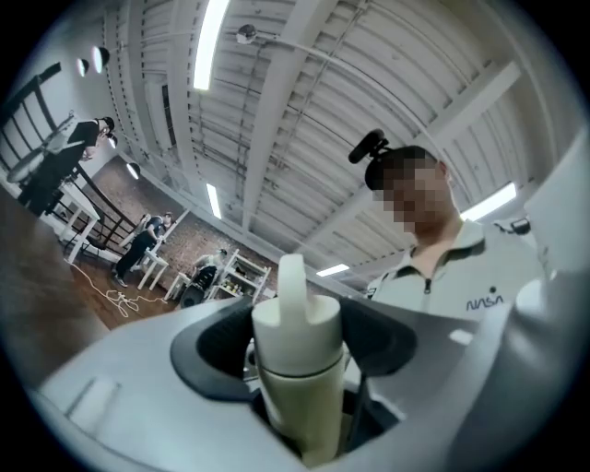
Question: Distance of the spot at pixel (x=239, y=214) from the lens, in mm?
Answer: Around 3797 millimeters

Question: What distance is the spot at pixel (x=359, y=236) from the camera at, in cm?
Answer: Around 279.0 centimeters

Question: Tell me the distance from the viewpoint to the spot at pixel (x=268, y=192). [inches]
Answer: Around 107.9 inches

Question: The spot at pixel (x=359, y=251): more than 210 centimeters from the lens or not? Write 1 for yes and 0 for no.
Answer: 1

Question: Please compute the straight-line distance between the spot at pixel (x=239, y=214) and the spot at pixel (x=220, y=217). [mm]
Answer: Around 716 millimeters

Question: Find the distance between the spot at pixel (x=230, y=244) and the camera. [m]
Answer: Around 3.931 meters

